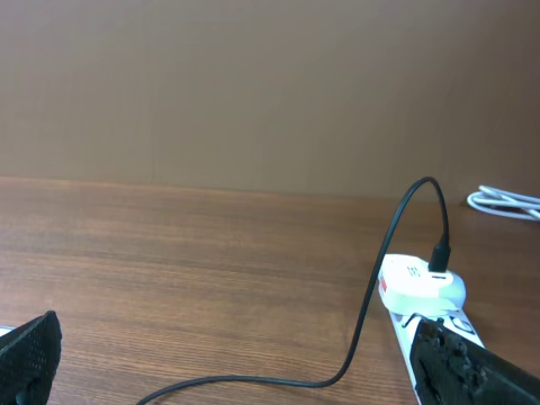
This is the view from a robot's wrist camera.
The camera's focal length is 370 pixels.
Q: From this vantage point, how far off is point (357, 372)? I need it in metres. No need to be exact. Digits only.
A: 0.31
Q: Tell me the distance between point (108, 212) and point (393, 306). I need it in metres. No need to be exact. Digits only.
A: 0.42
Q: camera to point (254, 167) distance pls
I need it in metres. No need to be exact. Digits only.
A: 0.63
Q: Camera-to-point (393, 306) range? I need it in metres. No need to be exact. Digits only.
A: 0.35
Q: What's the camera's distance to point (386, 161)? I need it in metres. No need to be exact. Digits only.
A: 0.62
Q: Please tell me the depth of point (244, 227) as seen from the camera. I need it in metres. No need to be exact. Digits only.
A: 0.53
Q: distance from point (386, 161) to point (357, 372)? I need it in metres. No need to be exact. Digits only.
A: 0.39
